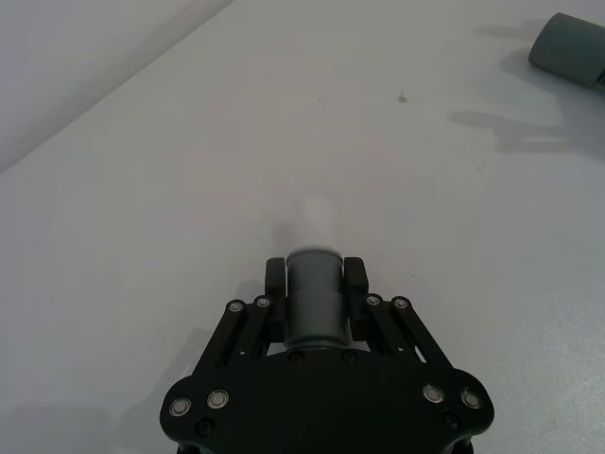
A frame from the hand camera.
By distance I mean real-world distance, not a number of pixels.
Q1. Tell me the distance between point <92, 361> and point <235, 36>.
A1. 22.2 cm.

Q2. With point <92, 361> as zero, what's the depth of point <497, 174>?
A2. 4.6 cm.

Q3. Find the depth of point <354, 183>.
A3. 18.4 cm.

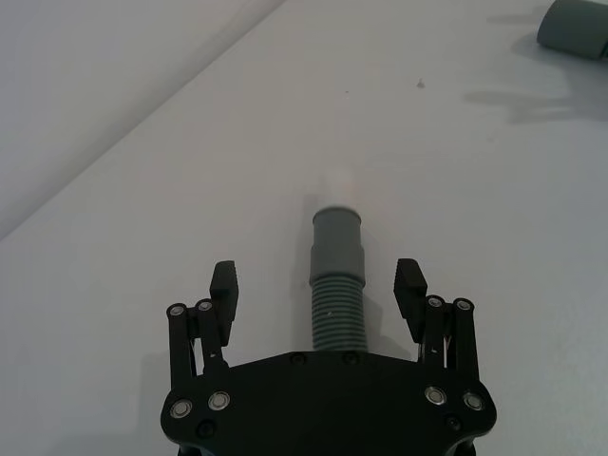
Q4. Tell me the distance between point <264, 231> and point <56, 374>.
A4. 12.2 cm.

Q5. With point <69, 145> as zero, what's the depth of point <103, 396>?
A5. -10.5 cm.

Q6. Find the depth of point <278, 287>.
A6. 19.0 cm.

